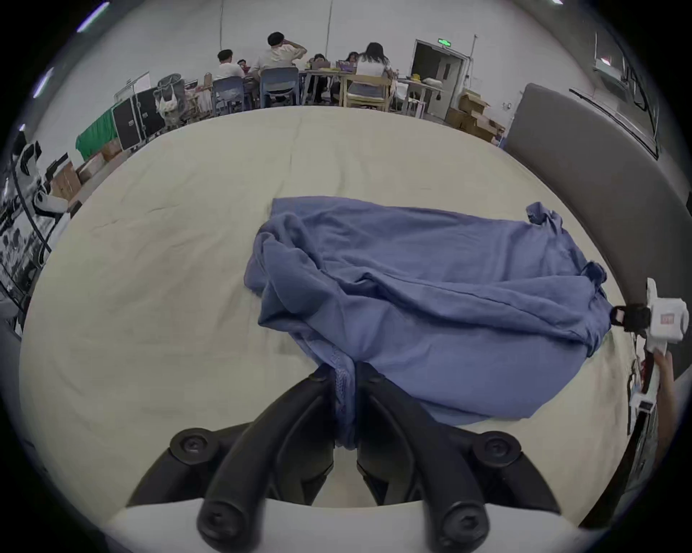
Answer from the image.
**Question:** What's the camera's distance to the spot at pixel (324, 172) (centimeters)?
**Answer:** approximately 30.1 cm

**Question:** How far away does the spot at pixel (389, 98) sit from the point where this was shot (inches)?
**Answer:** approximately 71.9 in

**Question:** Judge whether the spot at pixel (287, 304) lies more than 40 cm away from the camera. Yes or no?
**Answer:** no

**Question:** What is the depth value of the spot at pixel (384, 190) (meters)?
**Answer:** approximately 0.284 m

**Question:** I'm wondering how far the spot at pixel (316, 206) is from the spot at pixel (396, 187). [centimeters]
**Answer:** approximately 14.0 cm

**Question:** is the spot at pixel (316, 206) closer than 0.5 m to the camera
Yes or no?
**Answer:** yes

